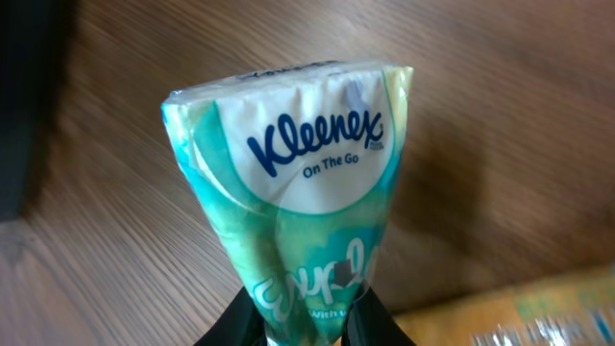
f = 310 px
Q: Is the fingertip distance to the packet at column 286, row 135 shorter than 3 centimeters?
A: No.
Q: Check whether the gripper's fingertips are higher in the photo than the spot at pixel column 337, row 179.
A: No.
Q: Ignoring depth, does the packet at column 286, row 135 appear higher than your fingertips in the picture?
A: Yes.
